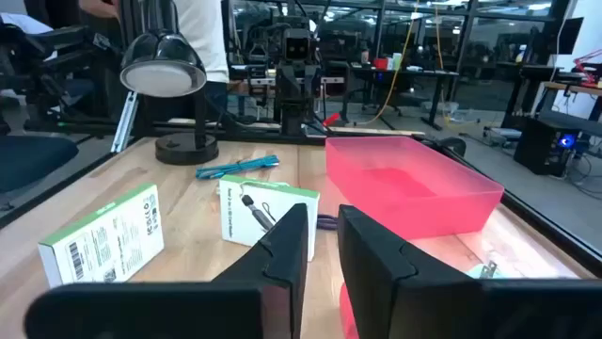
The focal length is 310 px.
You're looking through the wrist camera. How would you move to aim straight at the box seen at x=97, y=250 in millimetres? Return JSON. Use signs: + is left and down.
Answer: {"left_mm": 189, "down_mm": 105}
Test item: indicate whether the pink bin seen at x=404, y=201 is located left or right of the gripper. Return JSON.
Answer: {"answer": "right"}
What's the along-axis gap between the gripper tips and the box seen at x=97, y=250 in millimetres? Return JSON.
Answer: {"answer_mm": 130}
